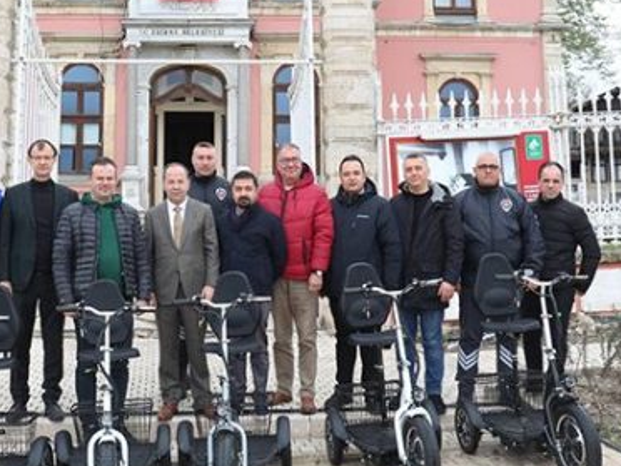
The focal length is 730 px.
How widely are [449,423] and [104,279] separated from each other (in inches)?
106

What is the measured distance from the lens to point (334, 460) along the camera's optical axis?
4.68 metres

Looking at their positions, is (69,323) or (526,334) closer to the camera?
(526,334)

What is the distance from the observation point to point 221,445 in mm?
3896

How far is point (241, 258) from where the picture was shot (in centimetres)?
504

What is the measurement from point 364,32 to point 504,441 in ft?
16.1

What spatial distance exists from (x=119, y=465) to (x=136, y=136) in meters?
15.7

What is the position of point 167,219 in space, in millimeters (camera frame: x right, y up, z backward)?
(-978, 90, -4946)

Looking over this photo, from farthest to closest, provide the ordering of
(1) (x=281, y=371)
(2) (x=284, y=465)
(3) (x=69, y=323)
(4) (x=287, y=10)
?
(4) (x=287, y=10) → (3) (x=69, y=323) → (1) (x=281, y=371) → (2) (x=284, y=465)

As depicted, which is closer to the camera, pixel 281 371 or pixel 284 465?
pixel 284 465

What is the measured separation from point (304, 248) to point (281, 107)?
14.8m

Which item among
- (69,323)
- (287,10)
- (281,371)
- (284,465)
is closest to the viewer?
(284,465)

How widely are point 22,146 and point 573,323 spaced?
6.65 m

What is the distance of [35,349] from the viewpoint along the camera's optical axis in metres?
7.70

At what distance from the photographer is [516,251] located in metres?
5.42

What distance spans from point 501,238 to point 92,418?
9.91 ft

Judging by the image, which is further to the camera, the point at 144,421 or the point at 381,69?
the point at 381,69

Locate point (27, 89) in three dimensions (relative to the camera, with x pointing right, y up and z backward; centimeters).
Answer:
(-314, 160, -776)

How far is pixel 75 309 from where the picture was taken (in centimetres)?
418

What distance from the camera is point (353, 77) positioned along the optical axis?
8.26 meters

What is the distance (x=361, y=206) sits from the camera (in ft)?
17.4

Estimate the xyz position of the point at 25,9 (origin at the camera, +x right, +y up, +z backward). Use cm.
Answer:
(-308, 243, -755)

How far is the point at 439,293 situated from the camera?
5.20 m
